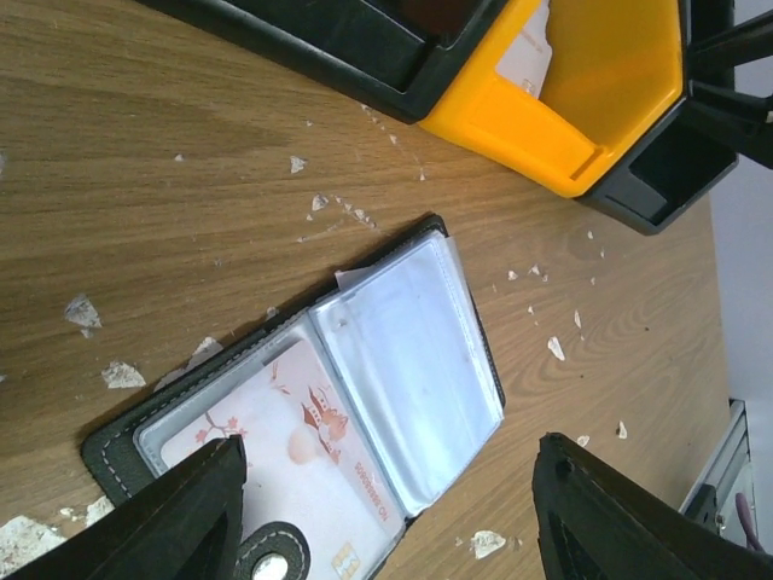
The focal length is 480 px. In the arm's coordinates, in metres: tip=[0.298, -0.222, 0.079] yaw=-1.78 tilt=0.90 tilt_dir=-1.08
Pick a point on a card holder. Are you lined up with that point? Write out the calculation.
Card holder: at (360, 399)
Where the gripper would land if it went straight down: (246, 426)
Error right in the image ≈ 0.044 m
Error up in the image ≈ 0.003 m
Image right, in the arm's axes = (cos(yaw), sin(yaw)) = (cos(-1.78), sin(-1.78)) = (-0.208, -0.978)
Image up, in the arm's axes = (-sin(yaw), cos(yaw)) = (0.978, -0.208)
Move = error right × image right + error up × image up = 0.044 × (-0.208, -0.978) + 0.003 × (0.978, -0.208) = (-0.006, -0.044) m
Goal = tip + move = (0.298, -0.222) + (-0.006, -0.044) = (0.292, -0.266) m
Distance to move = √((-0.006)² + (-0.044)²) = 0.044 m
Lined up (within 0.02 m)? 0.044 ≥ 0.02, so no
